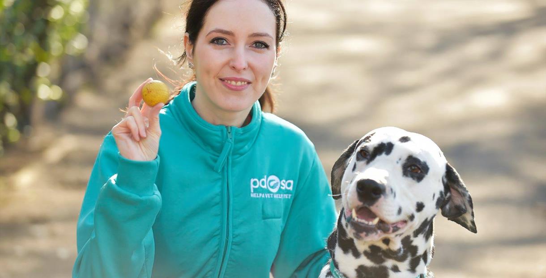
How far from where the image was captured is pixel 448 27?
1034 centimetres

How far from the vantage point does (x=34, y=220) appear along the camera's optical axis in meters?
6.07

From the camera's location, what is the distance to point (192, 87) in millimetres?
3303

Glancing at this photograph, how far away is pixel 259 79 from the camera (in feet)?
9.88

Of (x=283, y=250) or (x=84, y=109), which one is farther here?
(x=84, y=109)

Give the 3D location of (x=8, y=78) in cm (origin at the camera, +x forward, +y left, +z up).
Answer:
(645, 251, 58)

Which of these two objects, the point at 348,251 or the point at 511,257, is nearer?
the point at 348,251

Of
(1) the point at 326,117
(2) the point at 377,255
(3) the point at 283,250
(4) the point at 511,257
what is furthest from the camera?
(1) the point at 326,117

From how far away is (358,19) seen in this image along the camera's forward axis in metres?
11.1

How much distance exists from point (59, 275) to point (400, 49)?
6144mm

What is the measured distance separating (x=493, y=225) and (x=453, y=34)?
453cm

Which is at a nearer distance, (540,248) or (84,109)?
(540,248)

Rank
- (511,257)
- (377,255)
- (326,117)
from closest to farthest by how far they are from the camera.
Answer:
1. (377,255)
2. (511,257)
3. (326,117)

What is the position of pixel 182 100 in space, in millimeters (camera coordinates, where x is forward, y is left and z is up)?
(3129, 417, 177)

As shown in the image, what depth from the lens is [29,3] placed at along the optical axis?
6.46 metres

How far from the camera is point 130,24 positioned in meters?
10.3

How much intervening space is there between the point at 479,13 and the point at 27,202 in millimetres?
7481

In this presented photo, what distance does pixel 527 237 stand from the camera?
19.7ft

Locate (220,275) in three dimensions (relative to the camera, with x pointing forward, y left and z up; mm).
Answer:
(3012, 233, -607)

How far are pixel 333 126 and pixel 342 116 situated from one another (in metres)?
0.29

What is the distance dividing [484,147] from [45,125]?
4.93 m

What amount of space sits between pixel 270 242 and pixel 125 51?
753cm

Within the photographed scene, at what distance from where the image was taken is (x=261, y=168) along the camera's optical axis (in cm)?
314
